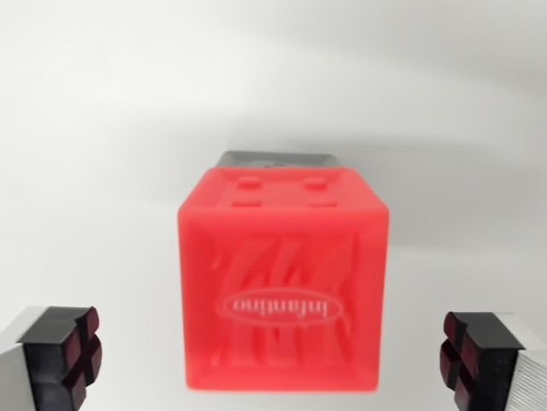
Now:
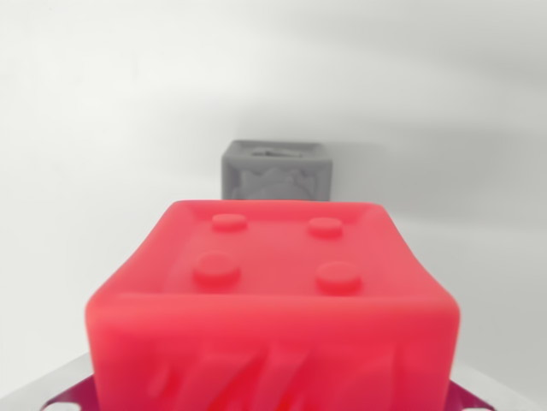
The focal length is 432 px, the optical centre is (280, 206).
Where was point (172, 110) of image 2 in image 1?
[151, 115]
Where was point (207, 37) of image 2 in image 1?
[192, 24]
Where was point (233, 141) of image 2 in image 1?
[226, 152]
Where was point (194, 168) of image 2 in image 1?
[179, 184]
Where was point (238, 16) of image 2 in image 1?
out of view
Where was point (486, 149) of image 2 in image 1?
[534, 161]
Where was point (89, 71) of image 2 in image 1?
[48, 68]
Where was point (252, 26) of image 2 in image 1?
[248, 11]
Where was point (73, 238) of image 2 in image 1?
[35, 268]
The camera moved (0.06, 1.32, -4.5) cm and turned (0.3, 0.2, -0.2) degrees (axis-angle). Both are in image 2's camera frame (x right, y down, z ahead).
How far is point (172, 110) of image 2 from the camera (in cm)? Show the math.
Same point in image 1: (151, 115)
Lens distortion: small
With the camera's turn undone = (151, 115) rotated by (-0.3, -0.2, 0.2) degrees = (150, 117)
Disparity in x = 150 - 172 = -22 px
Pixels from centre = 150 - 280 = -130 px
Depth = (focal length * move right - pixels from centre * move ahead) / disparity = (432 * 0.06 - (-130) * (-4.5)) / (-22) = (25.92 - 585) / (-22) = -559.08 / (-22) = 25.4 cm
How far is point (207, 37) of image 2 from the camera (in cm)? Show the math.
Same point in image 1: (192, 24)
Lens distortion: small
With the camera's turn undone = (192, 24) rotated by (-0.3, -0.2, 0.2) degrees = (191, 26)
Disparity in x = 191 - 207 = -16 px
Pixels from centre = 191 - 280 = -89 px
Depth = (focal length * move right - pixels from centre * move ahead) / disparity = (432 * 0.06 - (-89) * (-4.5)) / (-16) = (25.92 - 400.5) / (-16) = -374.58 / (-16) = 23.4 cm
